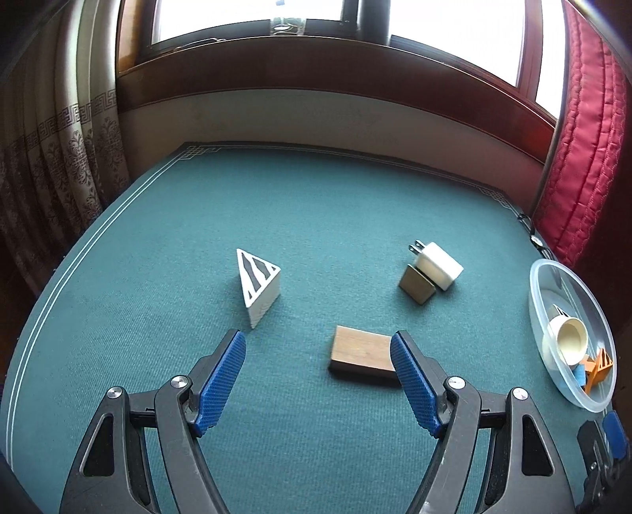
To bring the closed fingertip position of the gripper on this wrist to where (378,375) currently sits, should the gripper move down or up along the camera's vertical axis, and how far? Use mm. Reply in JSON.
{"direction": "down", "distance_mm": 37}

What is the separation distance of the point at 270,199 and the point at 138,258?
173mm

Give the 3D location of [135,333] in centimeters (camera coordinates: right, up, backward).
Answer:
(-14.6, -5.3, -15.2)

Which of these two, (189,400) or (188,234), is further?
(188,234)

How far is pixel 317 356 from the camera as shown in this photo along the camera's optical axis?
0.535ft

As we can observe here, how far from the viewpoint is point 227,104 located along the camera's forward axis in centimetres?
38.2

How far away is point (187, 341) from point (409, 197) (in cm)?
33.6

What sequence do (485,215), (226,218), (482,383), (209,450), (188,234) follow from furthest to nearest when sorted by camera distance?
(485,215)
(226,218)
(188,234)
(482,383)
(209,450)

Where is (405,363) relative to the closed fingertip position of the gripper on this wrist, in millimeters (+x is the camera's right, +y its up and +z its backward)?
(38, -6, 39)

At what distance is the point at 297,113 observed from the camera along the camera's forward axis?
398 millimetres

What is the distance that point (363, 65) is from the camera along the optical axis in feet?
1.034

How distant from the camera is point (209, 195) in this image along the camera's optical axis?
11.51 inches

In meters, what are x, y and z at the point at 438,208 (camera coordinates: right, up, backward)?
(0.185, 0.089, -0.328)

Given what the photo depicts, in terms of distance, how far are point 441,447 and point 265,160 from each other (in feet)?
1.372

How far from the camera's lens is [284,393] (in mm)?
142

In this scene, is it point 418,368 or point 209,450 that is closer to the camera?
point 418,368

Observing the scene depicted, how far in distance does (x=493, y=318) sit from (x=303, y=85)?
0.463 metres

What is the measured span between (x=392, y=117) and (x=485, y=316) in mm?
388

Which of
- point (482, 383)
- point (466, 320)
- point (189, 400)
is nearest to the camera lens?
point (189, 400)

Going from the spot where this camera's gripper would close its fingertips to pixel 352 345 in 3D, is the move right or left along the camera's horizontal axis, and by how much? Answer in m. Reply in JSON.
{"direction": "right", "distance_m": 0.025}

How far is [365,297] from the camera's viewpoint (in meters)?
0.202

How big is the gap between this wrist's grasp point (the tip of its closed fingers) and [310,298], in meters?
0.067

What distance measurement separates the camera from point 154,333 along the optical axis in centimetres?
15.6

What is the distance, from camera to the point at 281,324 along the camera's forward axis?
0.584ft

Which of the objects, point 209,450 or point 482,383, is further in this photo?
point 482,383

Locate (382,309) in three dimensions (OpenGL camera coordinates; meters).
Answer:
(0.056, -0.035, -0.195)

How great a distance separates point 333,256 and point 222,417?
0.170 meters
